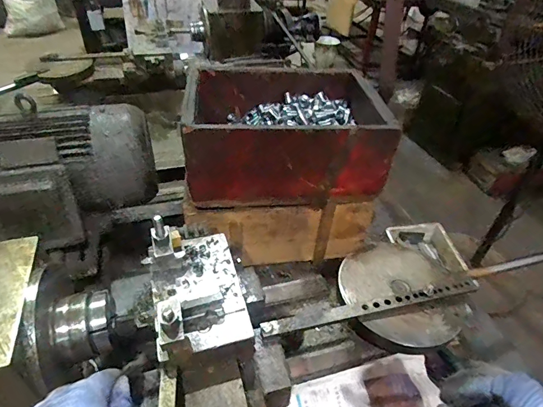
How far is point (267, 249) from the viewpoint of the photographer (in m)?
0.760

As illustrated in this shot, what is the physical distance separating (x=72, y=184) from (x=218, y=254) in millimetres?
292

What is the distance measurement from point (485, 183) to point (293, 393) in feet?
7.185

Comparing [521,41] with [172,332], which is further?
[521,41]

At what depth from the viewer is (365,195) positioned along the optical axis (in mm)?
696

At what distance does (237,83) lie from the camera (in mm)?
764

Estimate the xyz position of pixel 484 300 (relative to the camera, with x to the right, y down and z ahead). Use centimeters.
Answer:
(93.3, 42.7, 165.8)

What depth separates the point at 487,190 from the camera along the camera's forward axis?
2.276 meters

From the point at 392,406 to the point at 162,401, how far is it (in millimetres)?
347

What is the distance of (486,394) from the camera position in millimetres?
370

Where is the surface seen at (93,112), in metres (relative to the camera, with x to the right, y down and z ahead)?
(-0.311, -0.160, 0.662)

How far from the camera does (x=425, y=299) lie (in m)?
0.561

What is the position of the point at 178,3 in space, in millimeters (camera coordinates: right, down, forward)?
(-620, -1340, 2527)

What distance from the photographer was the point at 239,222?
0.691 meters

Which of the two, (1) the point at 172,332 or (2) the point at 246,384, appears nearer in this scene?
(1) the point at 172,332

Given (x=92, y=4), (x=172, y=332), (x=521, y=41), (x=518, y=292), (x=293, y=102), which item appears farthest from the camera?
(x=92, y=4)

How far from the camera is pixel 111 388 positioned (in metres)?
0.334

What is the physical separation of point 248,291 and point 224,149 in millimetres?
220

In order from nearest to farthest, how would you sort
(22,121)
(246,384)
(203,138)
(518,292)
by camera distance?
(246,384) < (203,138) < (22,121) < (518,292)

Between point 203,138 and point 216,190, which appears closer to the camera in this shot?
point 203,138

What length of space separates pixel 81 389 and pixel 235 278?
238mm

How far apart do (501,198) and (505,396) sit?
7.371 ft

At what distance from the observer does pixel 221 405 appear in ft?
1.406
